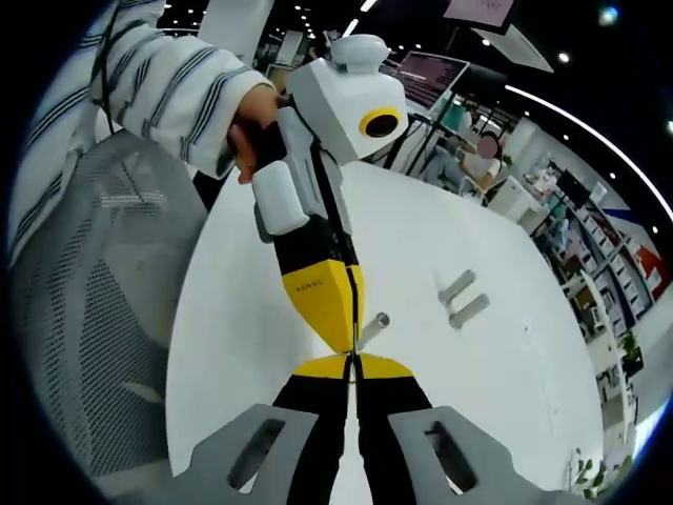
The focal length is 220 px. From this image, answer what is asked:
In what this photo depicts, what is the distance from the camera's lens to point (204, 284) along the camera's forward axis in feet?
0.665

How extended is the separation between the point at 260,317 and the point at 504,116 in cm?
610.0

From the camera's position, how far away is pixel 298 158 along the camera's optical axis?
100mm

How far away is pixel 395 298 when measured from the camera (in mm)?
284

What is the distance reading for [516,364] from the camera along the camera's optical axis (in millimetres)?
273

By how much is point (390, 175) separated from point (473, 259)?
30.2 cm

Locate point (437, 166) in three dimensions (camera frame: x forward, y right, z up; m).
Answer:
(1.904, 0.873, 0.866)

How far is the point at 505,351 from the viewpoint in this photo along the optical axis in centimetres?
28.4

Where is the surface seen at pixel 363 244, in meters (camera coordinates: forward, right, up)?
(0.332, 0.024, 0.018)

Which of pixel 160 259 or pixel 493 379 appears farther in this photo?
pixel 493 379

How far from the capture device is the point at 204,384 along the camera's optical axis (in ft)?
0.462

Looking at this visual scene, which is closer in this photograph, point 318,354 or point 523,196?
point 318,354

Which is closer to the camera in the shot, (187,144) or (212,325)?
(187,144)

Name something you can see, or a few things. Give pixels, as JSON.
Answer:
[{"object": "mesh chair", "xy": [96, 316]}]

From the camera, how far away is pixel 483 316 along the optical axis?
32.2cm

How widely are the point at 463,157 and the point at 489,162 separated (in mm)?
312

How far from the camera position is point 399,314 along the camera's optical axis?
0.882ft

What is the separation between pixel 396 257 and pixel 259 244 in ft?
0.667
